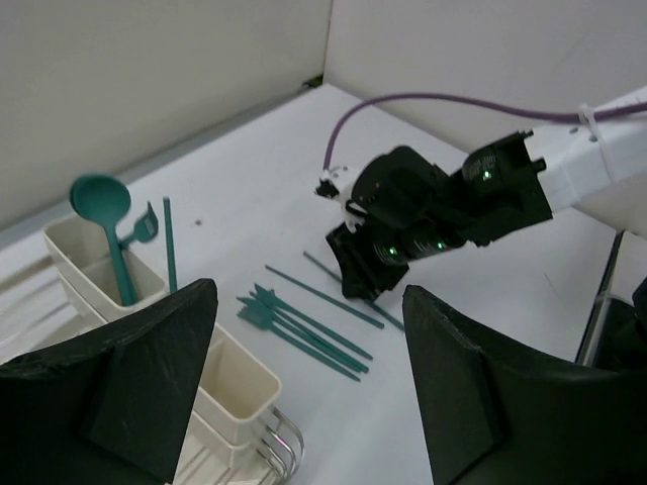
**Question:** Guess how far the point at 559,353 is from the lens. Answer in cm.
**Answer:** 54.8 cm

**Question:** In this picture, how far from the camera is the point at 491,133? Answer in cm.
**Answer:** 79.8 cm

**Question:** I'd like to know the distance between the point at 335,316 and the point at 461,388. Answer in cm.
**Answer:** 45.9 cm

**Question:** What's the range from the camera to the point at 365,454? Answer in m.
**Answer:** 0.430 m

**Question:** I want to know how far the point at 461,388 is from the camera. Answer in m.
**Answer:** 0.085 m

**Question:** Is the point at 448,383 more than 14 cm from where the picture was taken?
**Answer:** no

